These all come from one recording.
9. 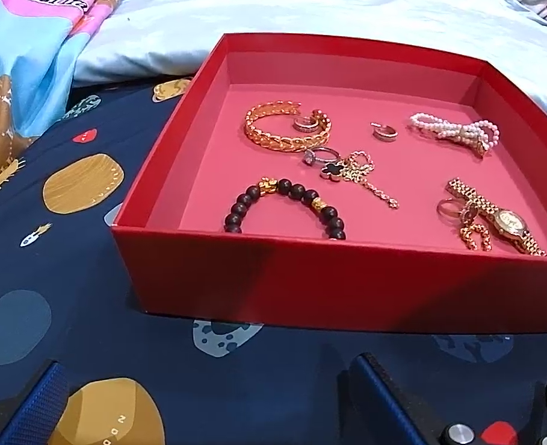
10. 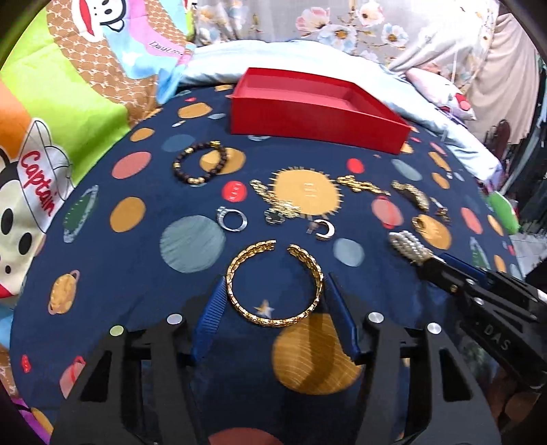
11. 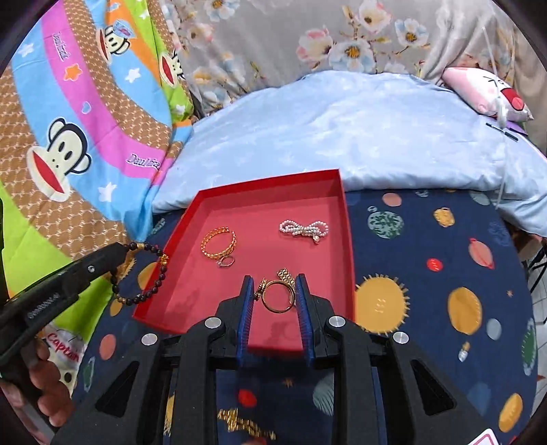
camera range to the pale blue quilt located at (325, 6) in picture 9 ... 44.0 cm
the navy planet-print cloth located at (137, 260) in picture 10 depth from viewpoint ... 12.5 cm
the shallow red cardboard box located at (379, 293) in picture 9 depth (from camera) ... 12.0 cm
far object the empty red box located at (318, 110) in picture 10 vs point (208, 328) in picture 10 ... The empty red box located at (318, 110) in picture 10
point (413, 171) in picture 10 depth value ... 24.2 cm
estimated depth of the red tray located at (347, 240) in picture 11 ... 20.8 cm
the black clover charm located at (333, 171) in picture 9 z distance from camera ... 21.0 cm
